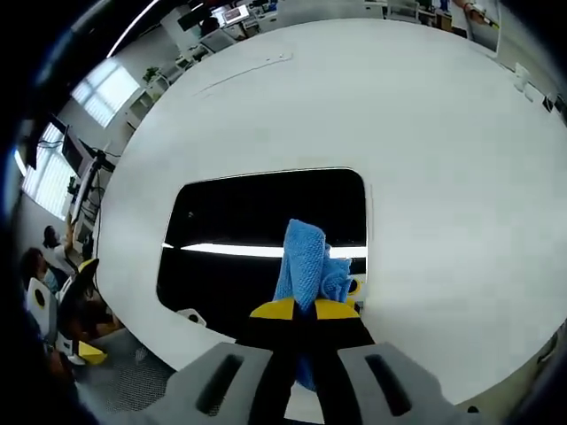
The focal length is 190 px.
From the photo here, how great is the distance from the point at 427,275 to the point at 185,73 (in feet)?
3.450

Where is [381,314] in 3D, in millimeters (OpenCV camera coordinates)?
(63, 69, 108)

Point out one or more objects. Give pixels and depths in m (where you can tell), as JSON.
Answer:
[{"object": "blue cloth", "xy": [306, 257], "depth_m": 0.103}, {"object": "mirror", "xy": [230, 212]}]

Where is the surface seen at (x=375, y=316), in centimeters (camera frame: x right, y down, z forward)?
(5.8, 7.0, 10.9)

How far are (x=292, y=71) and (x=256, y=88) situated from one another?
0.072 meters

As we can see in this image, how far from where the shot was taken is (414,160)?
0.143 m

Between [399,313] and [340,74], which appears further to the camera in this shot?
[340,74]

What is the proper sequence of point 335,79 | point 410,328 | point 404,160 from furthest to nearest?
point 335,79
point 404,160
point 410,328

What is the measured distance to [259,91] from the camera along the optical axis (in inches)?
9.95

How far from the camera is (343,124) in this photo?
179 millimetres

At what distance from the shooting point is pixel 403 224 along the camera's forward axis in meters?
0.127

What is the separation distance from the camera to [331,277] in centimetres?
10.3

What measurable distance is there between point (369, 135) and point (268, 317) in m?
0.179

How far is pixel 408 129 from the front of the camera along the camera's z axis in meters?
0.156

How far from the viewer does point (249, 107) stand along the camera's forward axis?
0.239m

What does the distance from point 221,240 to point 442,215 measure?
7.72 inches

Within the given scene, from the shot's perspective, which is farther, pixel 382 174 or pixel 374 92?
pixel 374 92

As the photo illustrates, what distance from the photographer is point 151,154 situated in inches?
11.65
